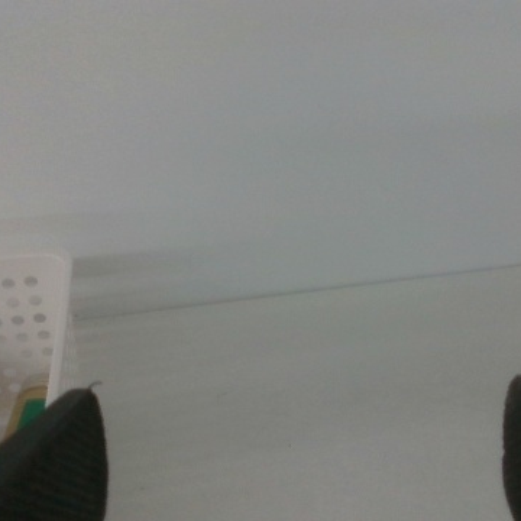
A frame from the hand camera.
Input: Checking alignment with the dustbin @ (25, 313): does the arm go left or right?
Output: left
Input: Distance of the dustbin @ (25, 313) from the lens in inches?
Output: 19.0
